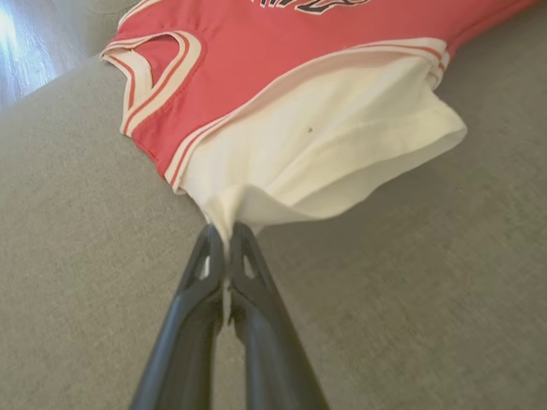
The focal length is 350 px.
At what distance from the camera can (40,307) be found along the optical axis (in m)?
0.181

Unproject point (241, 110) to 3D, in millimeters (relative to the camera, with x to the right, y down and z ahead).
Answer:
(-17, -49, 179)

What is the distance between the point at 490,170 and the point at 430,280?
0.064 metres

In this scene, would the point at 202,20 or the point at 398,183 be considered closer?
the point at 398,183

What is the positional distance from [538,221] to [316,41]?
0.511 ft

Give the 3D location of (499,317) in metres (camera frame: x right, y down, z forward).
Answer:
(0.090, 0.045, 0.152)

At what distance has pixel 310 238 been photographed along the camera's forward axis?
17.4 cm

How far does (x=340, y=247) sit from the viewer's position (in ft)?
0.559

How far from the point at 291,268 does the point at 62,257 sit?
137 millimetres

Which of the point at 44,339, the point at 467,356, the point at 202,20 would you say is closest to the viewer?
the point at 467,356

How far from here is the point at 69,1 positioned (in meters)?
0.552

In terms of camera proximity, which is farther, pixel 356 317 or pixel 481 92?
pixel 481 92

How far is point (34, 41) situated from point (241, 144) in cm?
153.2

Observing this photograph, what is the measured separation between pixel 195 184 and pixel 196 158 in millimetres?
15

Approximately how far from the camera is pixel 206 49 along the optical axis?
0.266 meters

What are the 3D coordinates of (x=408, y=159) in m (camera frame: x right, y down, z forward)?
(0.052, -0.018, 0.144)

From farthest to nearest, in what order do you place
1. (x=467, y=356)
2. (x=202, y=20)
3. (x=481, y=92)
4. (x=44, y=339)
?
(x=202, y=20) → (x=481, y=92) → (x=44, y=339) → (x=467, y=356)

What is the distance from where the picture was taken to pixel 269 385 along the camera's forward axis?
6.2 centimetres

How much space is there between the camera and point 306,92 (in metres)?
0.173

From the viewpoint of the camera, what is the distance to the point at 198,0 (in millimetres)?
323

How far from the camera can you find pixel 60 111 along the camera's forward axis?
0.283 meters

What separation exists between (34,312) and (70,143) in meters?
0.131

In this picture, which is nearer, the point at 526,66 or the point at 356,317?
the point at 356,317
